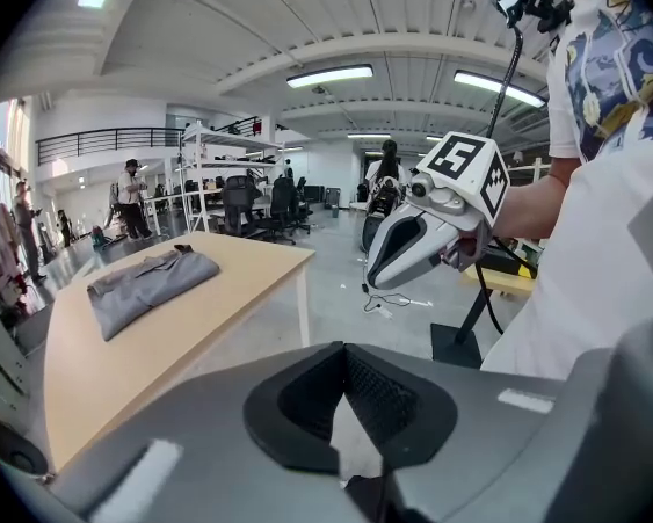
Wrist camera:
> What's the z-distance of the spot at x=203, y=186 from the camera, in meters? Tell me briefly.
About 2.16 m from the camera.
> distance camera the spot at x=263, y=205
In meters, please. Tell me briefly.
I'd say 3.16 m.
> Give the 3D distance separating the spot at x=203, y=186 and the spot at x=282, y=108. In meters, please. Tell me briefly.
2.88 m
> how far away is the spot at x=282, y=108 from the camera in this shot
In meters, please. Tell me briefly.
Its depth is about 3.32 m.
> Would you say the spot at x=200, y=191 or the spot at x=361, y=313 is farther from the camera? Tell me briefly.
Looks like the spot at x=200, y=191.
> distance camera the spot at x=392, y=106
In meters, please. Tell me briefly.
Maybe 2.69 m.
